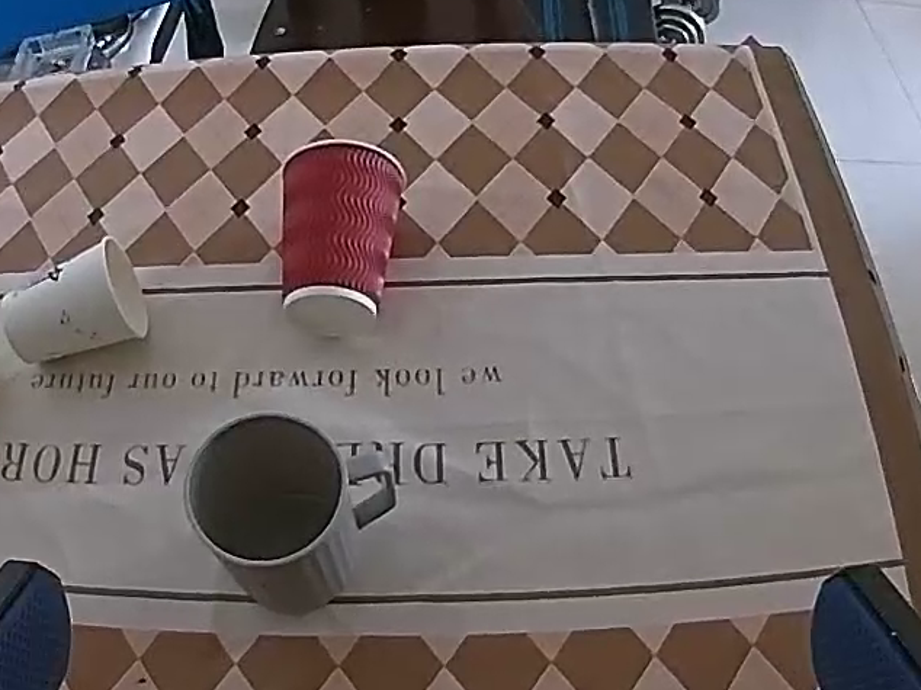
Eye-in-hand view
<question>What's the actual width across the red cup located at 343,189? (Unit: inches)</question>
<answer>2.9 in</answer>
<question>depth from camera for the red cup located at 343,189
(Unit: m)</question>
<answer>0.602 m</answer>
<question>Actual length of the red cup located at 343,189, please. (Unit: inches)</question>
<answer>5.3 in</answer>
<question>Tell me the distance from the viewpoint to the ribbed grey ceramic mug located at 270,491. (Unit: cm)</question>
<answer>50.0 cm</answer>
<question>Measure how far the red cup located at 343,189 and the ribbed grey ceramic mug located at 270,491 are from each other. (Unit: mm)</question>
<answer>214 mm</answer>
